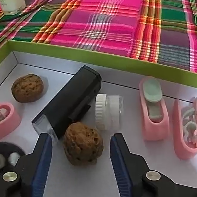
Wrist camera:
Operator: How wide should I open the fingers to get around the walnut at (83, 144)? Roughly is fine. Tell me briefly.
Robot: 27 mm or so.
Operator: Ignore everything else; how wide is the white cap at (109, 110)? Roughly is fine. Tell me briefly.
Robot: Around 18 mm, I'd say.
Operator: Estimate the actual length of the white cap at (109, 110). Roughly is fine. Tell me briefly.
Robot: 26 mm end to end.
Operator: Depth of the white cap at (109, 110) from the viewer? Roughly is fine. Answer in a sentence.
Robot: The depth is 134 mm.
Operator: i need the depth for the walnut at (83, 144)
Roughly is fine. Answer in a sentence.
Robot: It's roughly 121 mm from the lens.
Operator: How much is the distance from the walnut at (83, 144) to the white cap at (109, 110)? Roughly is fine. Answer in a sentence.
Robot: The distance is about 30 mm.
